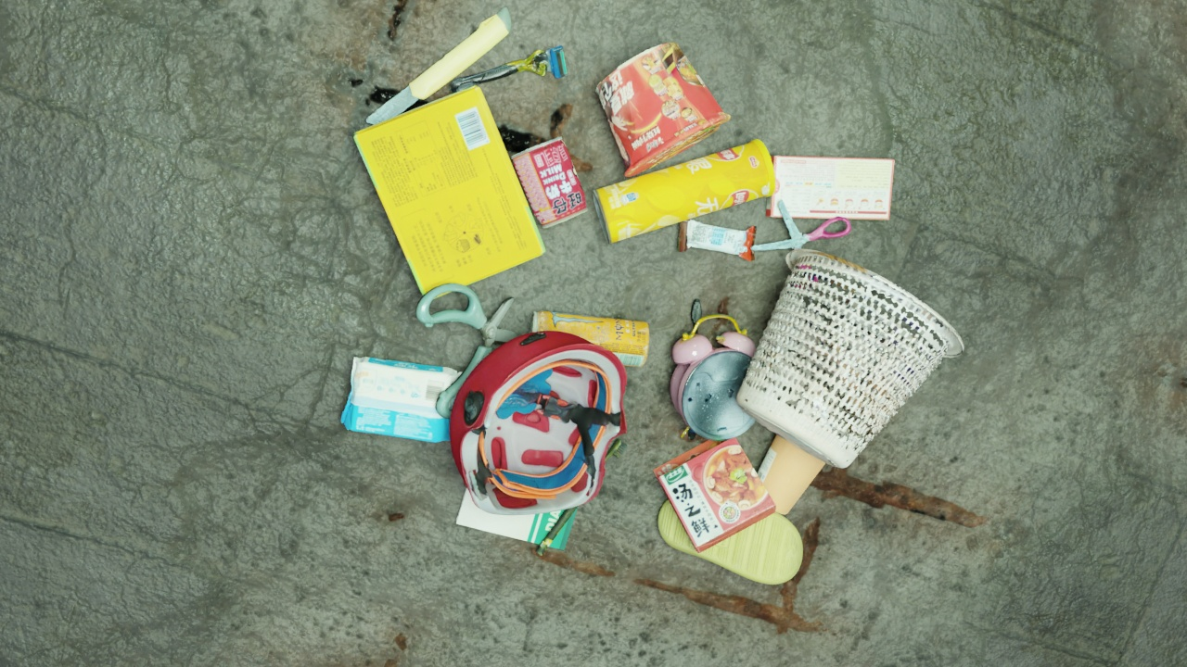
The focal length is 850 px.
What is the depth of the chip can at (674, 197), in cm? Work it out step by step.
Edge pixels: (601, 217), (772, 164)
Actual span parallel to the image plane: about 21.8 cm
Span in pixels = sqrt((772 - 601)^2 + (217 - 164)^2) = 179 px
Distance from the camera = focal length * actual span / span in pixels = 850 * 21.8 / 179 = 103.5 cm
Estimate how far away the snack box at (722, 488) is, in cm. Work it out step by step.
Edge pixels: (693, 448), (737, 532)
Actual span parallel to the image plane: about 12.1 cm
Span in pixels = sqrt((737 - 693)^2 + (532 - 448)^2) = 95 px
Distance from the camera = focal length * actual span / span in pixels = 850 * 12.1 / 95 = 108.3 cm
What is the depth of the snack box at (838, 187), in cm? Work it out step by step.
Edge pixels: (776, 185), (893, 188)
Actual span parallel to the image plane: about 14.8 cm
Span in pixels = sqrt((893 - 776)^2 + (188 - 185)^2) = 117 px
Distance from the camera = focal length * actual span / span in pixels = 850 * 14.8 / 117 = 107.5 cm
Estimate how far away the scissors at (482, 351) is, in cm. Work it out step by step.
Edge pixels: (448, 284), (448, 418)
Actual span parallel to the image plane: about 16.0 cm
Span in pixels = 418 - 284 = 134 px
Distance from the camera = focal length * actual span / span in pixels = 850 * 16.0 / 134 = 101.5 cm
